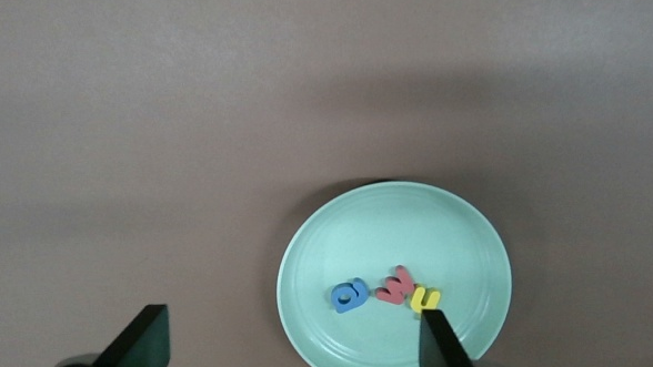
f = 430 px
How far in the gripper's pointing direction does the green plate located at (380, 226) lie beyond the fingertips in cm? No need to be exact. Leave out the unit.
21

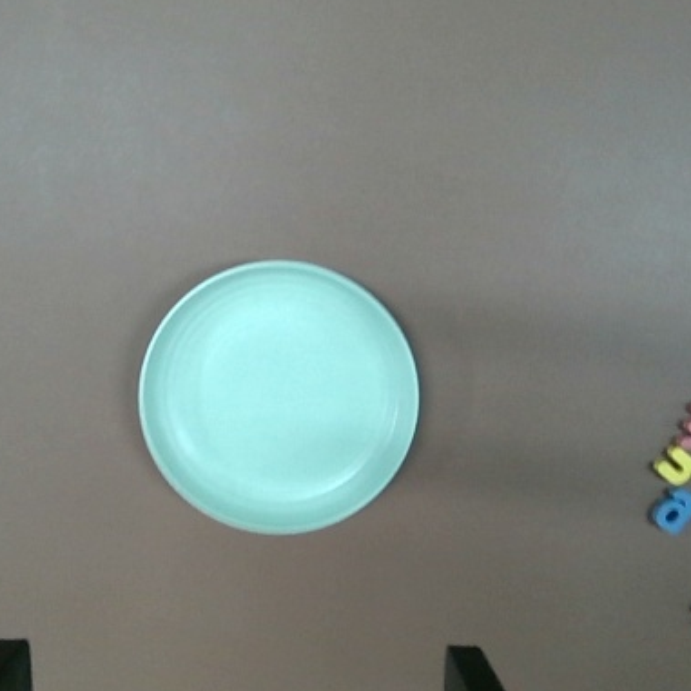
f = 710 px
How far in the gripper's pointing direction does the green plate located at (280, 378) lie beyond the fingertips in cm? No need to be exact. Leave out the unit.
36

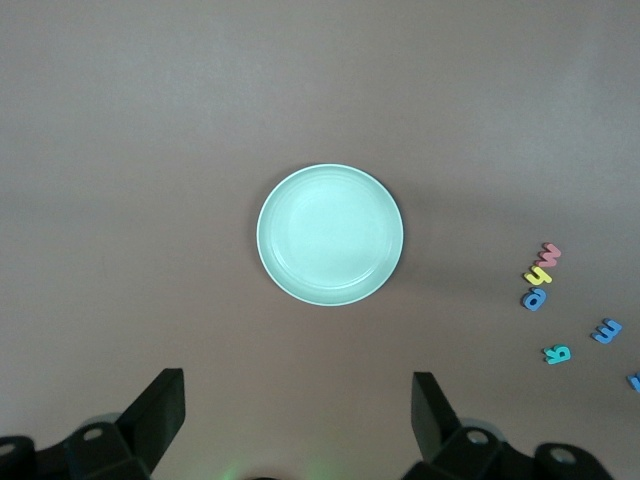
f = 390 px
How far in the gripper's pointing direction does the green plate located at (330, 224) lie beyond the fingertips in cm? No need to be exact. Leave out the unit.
39

